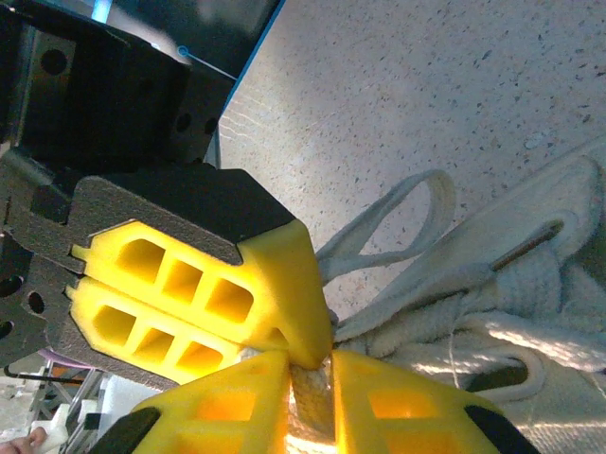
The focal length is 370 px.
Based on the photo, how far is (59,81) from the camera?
90 mm

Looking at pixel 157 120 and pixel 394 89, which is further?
pixel 394 89

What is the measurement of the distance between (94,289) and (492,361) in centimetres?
9.9

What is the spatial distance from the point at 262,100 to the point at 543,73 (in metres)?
0.357

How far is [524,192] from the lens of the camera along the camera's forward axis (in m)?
0.112

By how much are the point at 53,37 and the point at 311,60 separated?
33.2 cm

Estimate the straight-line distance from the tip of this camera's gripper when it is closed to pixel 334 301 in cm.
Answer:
15.0

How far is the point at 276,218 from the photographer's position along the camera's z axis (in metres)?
0.101

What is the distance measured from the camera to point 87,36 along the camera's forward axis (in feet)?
0.297

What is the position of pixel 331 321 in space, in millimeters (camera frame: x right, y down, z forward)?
(8, 27, 109)

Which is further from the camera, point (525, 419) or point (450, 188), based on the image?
point (450, 188)

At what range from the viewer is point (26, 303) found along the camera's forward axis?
0.102 metres

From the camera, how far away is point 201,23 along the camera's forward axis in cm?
57.1

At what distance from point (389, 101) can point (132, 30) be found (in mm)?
495

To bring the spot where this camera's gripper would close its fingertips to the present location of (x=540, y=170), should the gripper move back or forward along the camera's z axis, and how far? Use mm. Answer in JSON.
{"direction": "forward", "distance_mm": 19}

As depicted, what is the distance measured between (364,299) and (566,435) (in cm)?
14.2

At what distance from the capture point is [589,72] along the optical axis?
0.150 meters

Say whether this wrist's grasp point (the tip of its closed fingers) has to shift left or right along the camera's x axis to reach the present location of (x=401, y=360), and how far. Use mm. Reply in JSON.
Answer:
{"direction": "right", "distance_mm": 25}

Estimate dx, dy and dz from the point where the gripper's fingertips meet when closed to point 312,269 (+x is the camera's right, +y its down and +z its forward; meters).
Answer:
(0.001, -0.024, 0.009)

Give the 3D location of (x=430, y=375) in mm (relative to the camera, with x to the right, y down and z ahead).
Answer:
(33, 38, 96)

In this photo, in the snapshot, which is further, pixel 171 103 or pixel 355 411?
pixel 171 103

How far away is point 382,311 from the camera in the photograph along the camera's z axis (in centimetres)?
10.6

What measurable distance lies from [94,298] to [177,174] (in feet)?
0.123

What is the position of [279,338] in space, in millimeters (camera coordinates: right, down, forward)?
(-6, 27, 92)

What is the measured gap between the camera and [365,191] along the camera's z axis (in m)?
0.248

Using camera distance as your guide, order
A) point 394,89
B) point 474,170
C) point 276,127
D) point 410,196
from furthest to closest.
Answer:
point 276,127
point 394,89
point 410,196
point 474,170

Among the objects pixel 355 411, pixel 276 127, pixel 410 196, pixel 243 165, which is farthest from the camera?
pixel 243 165
